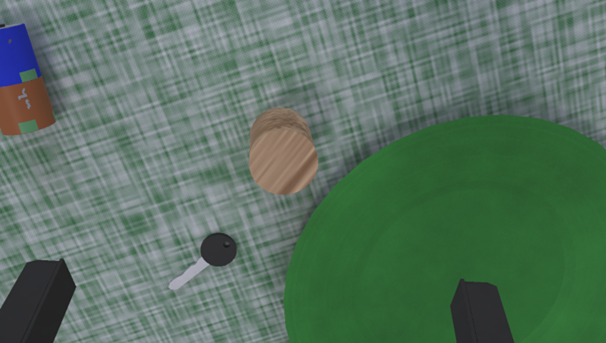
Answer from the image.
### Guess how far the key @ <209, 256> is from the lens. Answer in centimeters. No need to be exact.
Roughly 32 centimeters from the viewpoint.

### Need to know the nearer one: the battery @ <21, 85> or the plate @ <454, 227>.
The battery is the nearer one.

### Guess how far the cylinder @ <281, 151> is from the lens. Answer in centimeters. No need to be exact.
Depth: 26 centimeters.

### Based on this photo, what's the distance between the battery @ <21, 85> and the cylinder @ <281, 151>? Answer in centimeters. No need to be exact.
Just about 13 centimeters.

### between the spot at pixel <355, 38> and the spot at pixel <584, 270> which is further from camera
the spot at pixel <584, 270>

